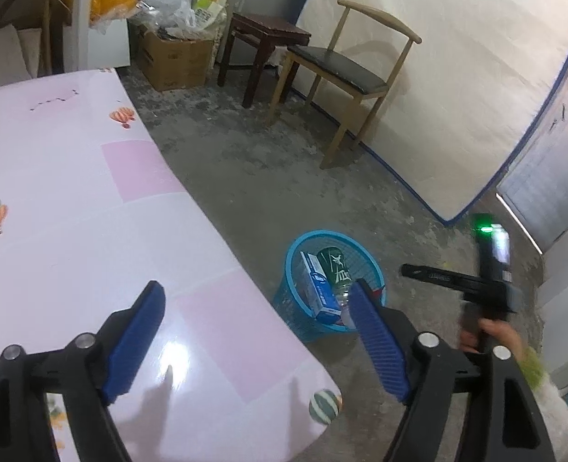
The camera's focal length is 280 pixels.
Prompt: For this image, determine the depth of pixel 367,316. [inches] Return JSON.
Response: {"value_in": 3.8}

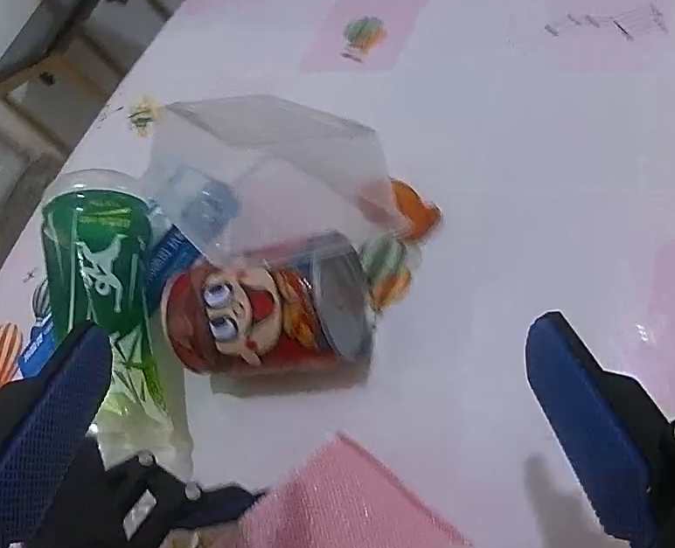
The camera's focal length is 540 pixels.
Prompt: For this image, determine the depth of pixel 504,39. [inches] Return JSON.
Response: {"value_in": 13.1}

